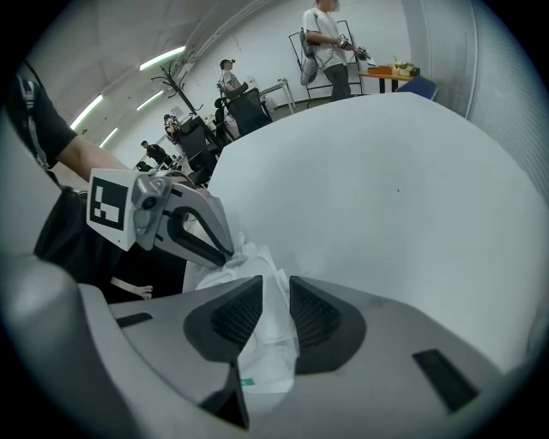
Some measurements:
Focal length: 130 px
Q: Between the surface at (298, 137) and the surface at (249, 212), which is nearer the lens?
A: The surface at (249, 212).
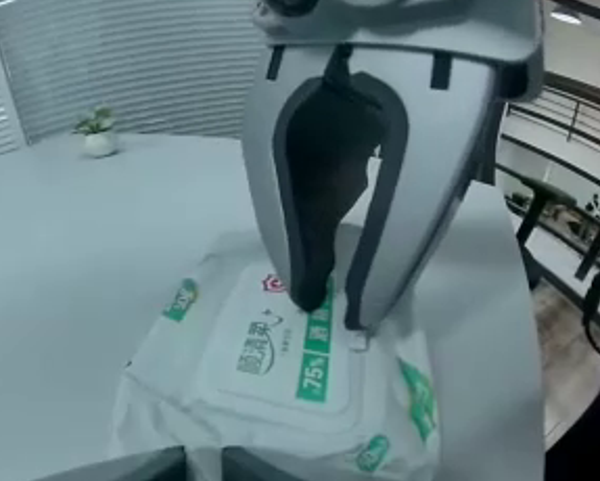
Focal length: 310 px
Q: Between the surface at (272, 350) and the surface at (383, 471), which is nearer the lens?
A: The surface at (383, 471).
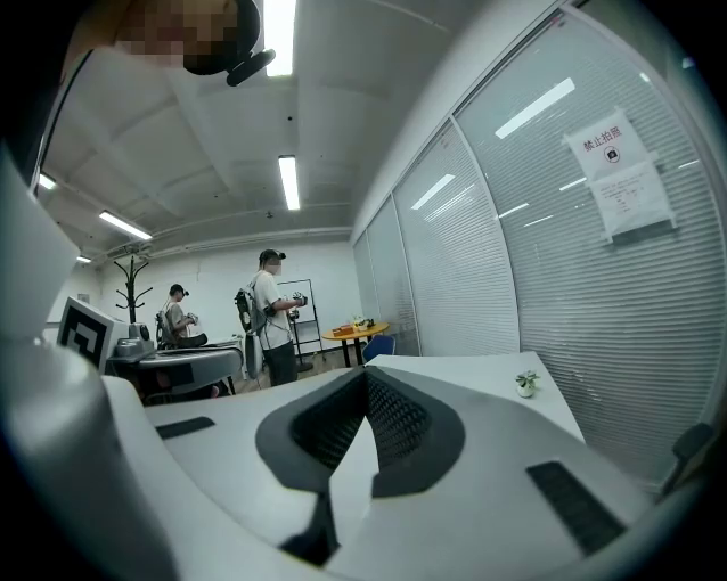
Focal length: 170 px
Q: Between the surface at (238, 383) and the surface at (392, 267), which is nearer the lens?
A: The surface at (392, 267).
